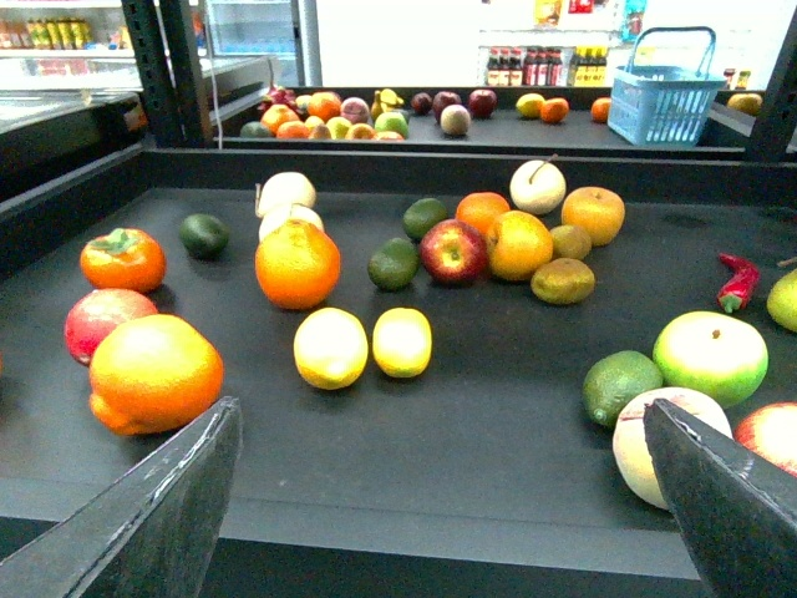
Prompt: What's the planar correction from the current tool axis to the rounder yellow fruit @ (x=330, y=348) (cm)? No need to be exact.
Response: left 7 cm; down 19 cm

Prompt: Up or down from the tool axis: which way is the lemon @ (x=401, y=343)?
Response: down

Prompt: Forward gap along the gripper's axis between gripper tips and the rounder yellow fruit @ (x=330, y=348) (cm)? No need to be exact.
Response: 29 cm

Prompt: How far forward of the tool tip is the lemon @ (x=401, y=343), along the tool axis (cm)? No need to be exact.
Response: 31 cm

